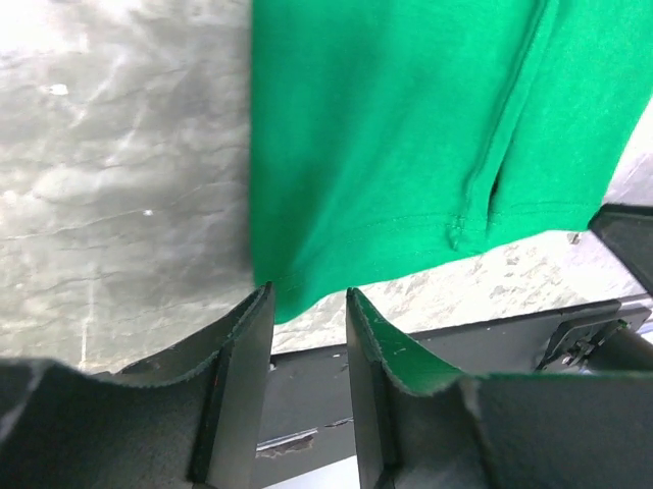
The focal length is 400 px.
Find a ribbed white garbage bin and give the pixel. I can't tell, because I don't see any ribbed white garbage bin.
Locate a green shirt and estimate the distance from the camera (millimetres). <409, 122>, 164mm
